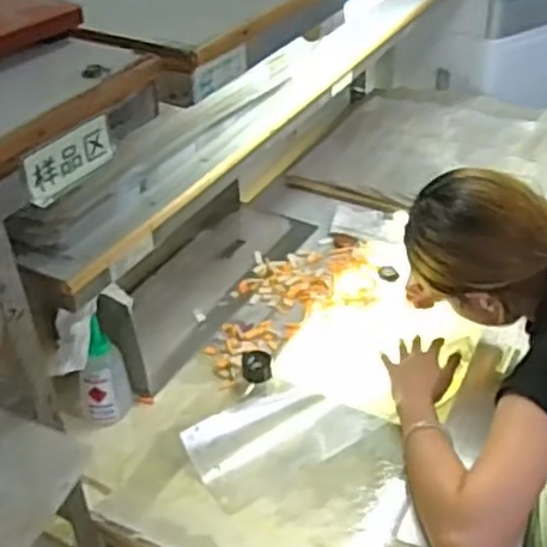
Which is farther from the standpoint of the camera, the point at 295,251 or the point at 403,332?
the point at 295,251

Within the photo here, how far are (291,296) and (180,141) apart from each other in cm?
48.3

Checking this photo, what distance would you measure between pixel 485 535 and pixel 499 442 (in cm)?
10.4

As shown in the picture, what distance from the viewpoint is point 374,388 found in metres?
1.041

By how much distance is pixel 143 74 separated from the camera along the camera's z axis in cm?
41.6

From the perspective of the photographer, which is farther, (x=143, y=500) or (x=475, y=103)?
(x=475, y=103)

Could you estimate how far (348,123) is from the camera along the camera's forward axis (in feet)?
5.496

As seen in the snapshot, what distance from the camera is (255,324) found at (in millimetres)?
1170

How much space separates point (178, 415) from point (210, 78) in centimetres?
63.6

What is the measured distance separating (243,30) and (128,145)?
263mm

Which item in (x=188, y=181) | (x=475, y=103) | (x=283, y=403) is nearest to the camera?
(x=188, y=181)

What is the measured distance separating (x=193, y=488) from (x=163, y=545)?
7.2 centimetres

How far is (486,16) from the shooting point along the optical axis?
5.374 ft

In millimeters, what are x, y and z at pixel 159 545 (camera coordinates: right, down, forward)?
(-123, 295, 870)

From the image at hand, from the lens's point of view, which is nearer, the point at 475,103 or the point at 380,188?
the point at 380,188

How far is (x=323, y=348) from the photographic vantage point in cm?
112.4

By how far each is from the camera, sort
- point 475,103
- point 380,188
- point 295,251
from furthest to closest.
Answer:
point 475,103 > point 380,188 > point 295,251

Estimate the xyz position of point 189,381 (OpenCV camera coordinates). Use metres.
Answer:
(-0.113, 0.145, 1.067)

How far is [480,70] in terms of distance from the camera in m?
1.738

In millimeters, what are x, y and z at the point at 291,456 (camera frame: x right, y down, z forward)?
(23, 226, 975)

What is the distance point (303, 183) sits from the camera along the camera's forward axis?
1.492 meters

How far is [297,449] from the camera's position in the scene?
3.219 feet

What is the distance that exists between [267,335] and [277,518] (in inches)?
12.36
